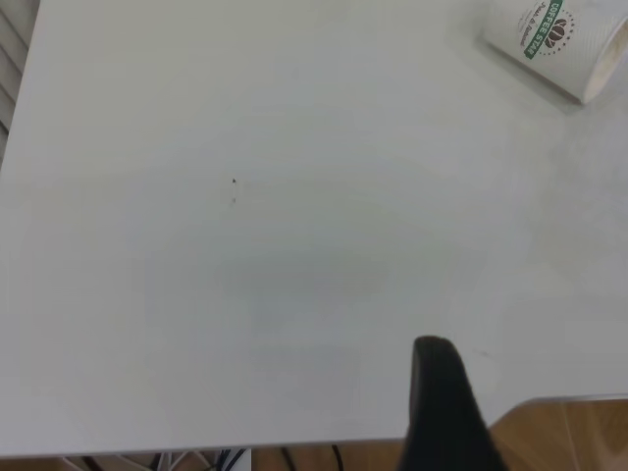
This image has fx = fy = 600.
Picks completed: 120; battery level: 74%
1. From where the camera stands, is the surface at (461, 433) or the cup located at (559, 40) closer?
It's the surface at (461, 433).
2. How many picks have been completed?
120 picks
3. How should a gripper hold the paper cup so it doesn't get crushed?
Grip it gently around the side with light, even pressure.
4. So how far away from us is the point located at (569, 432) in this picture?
The depth is 131 cm.
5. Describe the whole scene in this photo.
A mostly bare white tabletop is seen from above, with a paper cup lying on its side near one corner. A dark gripper finger reaches in from the bottom edge. Beyond the table's near edge there are some cables and a brown, wood-coloured surface.
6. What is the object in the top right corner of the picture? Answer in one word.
Cup
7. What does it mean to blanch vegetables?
Boil them briefly, then cool them in ice water
